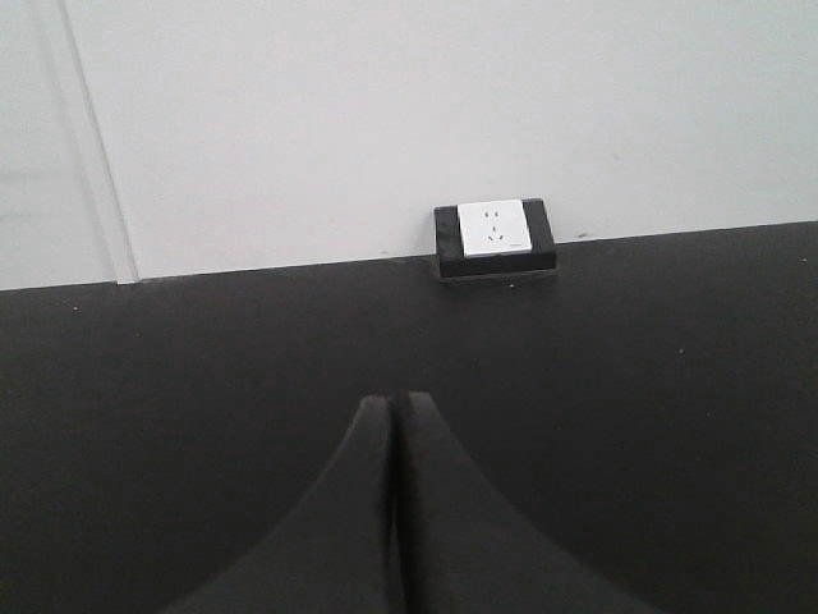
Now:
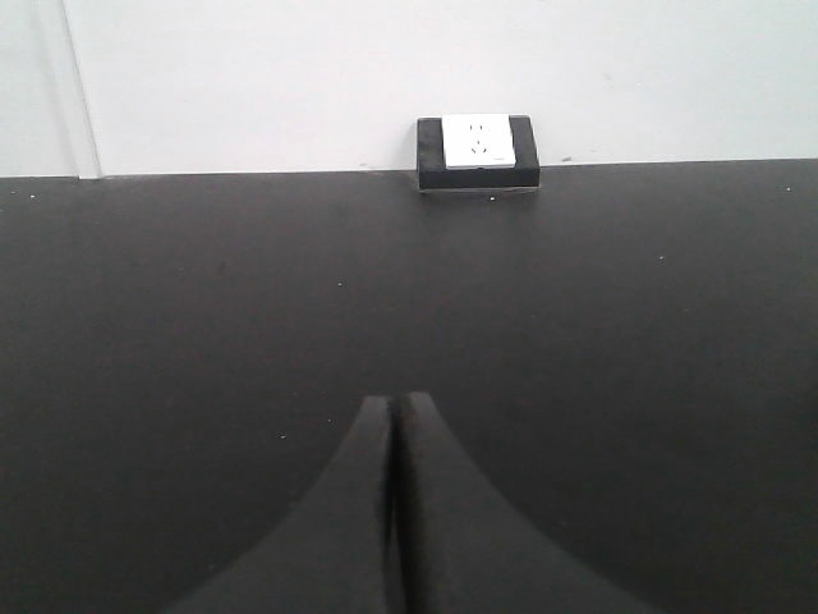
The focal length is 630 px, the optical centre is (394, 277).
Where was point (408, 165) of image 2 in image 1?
[428, 250]
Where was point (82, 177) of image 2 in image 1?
[120, 282]
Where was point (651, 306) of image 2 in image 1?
[673, 407]
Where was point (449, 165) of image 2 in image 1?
[467, 254]
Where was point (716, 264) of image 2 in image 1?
[736, 353]
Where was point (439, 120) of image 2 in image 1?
[454, 209]
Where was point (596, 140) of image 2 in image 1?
[610, 215]
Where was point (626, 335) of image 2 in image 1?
[650, 444]
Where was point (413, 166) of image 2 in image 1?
[433, 252]
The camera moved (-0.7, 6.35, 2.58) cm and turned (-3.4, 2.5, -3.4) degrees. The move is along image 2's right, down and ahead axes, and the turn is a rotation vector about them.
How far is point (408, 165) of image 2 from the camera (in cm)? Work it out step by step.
Match in image 1: (428, 250)
Lens distortion: small
With the camera's turn undone = (428, 250) rotated by (3.4, -2.5, 3.4) degrees = (403, 214)
Parallax in y = 214 - 165 = 49 px
Pixels from centre = 214 - 277 = -63 px
Depth = (focal length × move down - pixels from centre × move ahead) / parallax = (630 × 6.35 - (-63) × 2.58) / 49 = (4000.5 - (-162.54)) / 49 = 4163.04 / 49 = 85.0 cm
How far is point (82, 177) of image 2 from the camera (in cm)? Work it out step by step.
Match in image 1: (120, 282)
Lens distortion: small
With the camera's turn undone = (120, 282) rotated by (3.4, -2.5, 3.4) degrees = (87, 227)
Parallax in y = 227 - 177 = 50 px
Pixels from centre = 227 - 277 = -50 px
Depth = (focal length × move down - pixels from centre × move ahead) / parallax = (630 × 6.35 - (-50) × 2.58) / 50 = (4000.5 - (-129)) / 50 = 4129.5 / 50 = 82.6 cm
